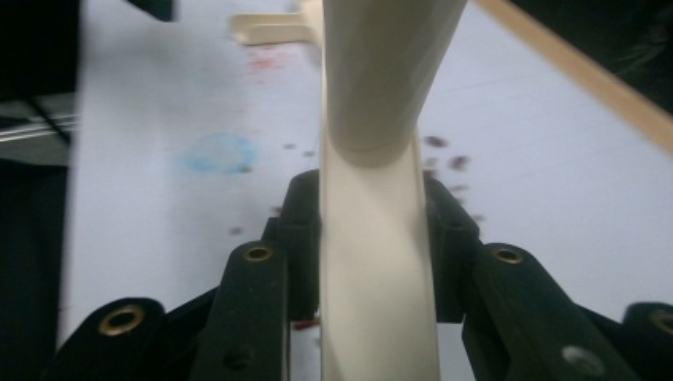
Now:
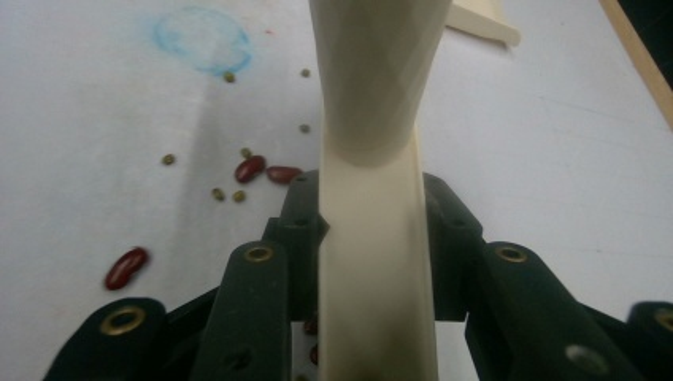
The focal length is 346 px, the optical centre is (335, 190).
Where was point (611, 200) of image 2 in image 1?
[524, 139]
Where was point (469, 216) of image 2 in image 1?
on the gripper
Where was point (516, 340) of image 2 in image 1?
on the gripper
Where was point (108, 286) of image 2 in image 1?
hidden
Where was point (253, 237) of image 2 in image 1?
hidden
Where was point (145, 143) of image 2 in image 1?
[215, 227]
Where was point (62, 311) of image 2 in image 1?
hidden
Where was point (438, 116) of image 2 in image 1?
hidden
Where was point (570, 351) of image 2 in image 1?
on the gripper
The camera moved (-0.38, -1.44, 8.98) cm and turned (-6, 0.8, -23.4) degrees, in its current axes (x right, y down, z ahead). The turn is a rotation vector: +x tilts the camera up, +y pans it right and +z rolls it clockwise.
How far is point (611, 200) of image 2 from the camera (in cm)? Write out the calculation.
In image 1: (524, 139)
Lens distortion: small
Corrected for the turn = (524, 139) rotated by (6, -0.8, 23.4) degrees = (532, 182)
Shift in x = 532 - 611 = -79 px
Pixels from centre = 532 - 335 = 197 px
Depth = (focal length * move right - pixels from centre * move ahead) / shift = (346 * (-0.38) - 197 * 8.98) / (-79) = (-131.48 - 1769.06) / (-79) = -1900.54 / (-79) = 24.1 cm
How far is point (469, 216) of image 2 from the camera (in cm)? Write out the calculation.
In image 1: it moves with the camera, so can't triangulate
Depth by eye ~ 8.3 cm
